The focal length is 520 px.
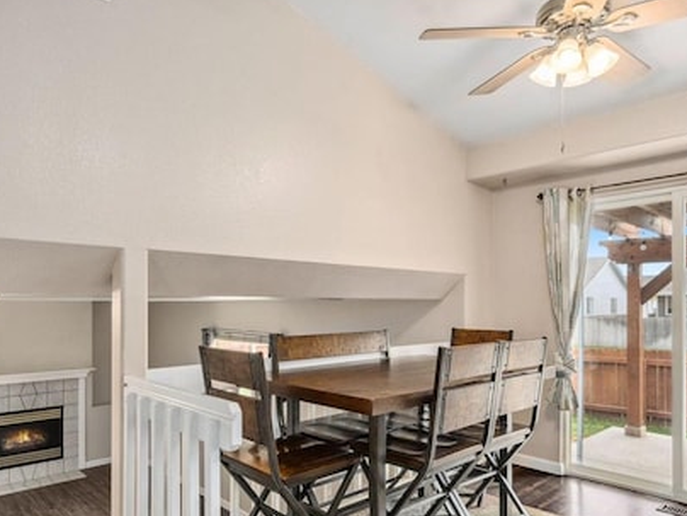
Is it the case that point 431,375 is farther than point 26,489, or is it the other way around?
point 26,489

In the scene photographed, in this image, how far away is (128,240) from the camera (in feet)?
6.66

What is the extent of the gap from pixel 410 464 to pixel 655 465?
7.55 ft

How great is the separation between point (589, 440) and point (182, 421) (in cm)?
327

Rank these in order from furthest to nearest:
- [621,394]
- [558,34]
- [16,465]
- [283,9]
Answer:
[16,465]
[621,394]
[283,9]
[558,34]

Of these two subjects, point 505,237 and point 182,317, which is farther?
point 182,317

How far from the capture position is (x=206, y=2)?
2369 millimetres

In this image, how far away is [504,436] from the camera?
2.34 m

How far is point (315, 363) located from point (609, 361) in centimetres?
226

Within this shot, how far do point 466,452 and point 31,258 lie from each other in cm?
188

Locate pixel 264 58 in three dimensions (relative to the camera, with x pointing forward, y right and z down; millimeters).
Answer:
(2566, -380, -941)

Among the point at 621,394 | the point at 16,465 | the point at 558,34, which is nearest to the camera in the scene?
the point at 558,34

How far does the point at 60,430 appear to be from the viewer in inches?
181

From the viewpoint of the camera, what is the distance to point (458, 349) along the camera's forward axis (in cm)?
188

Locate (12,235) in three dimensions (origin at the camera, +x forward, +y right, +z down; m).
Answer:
(1.75, -1.13, -0.07)

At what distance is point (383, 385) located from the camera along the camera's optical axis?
6.60ft

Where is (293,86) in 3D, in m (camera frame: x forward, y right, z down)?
(2.69, -0.25, -0.85)

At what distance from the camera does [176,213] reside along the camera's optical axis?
7.15ft

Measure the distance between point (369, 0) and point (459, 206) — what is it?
1685 millimetres

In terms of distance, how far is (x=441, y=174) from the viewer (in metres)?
3.65

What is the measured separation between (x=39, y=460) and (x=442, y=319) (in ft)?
12.4

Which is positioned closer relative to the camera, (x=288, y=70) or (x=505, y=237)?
(x=288, y=70)

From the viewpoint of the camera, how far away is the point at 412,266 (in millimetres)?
3339
